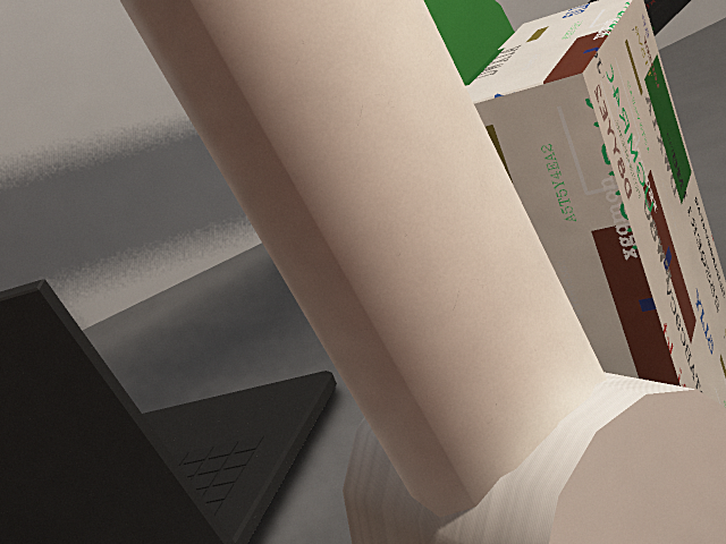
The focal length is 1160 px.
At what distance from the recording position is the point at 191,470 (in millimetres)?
740

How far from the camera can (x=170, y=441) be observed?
801 mm

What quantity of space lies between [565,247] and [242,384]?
46.9cm

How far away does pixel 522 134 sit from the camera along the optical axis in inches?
17.72

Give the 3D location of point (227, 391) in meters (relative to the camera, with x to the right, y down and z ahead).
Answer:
(-0.104, 0.092, 0.886)

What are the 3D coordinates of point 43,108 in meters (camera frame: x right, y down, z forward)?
(-0.320, -0.164, 1.160)

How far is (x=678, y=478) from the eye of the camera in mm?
300

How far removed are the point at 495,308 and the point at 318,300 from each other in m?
0.043

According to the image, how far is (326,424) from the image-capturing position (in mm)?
763

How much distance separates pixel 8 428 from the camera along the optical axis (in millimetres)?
593

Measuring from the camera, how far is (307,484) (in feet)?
2.272

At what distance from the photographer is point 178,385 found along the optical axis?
0.938 metres

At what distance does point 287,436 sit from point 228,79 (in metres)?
0.503

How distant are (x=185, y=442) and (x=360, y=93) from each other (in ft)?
1.863

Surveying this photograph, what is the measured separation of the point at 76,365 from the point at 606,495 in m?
0.336

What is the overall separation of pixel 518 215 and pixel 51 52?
37.62 inches

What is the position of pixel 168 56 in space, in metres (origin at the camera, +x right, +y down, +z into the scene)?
(-0.044, -0.049, 0.263)

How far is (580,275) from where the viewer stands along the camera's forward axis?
466mm
